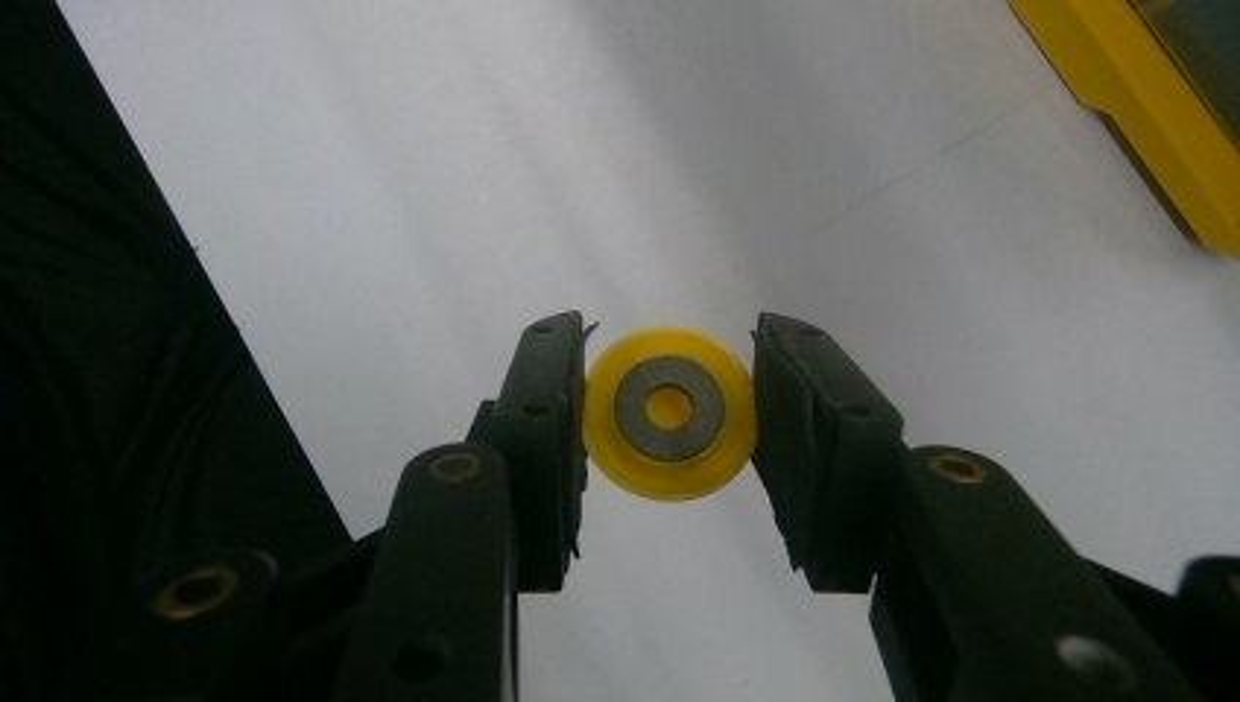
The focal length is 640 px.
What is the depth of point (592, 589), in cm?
24.1
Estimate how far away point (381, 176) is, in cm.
25.3
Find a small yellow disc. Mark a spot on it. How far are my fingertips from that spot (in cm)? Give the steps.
Where the fingertips would meet: at (668, 399), depth ≈ 11.2 cm
Small yellow disc: at (668, 422), depth ≈ 9.8 cm
Ahead = object depth − fingertip depth = 9.8 − 11.2 = -1.4 cm
Right of the fingertips ≈ -0.1 cm
Down from the fingertips ≈ 0.3 cm
Distance = √(ahead² + right² + down²) = √((-1.4)² + (-0.1)² + 0.3²) = 1.4 cm
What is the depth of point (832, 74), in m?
0.25
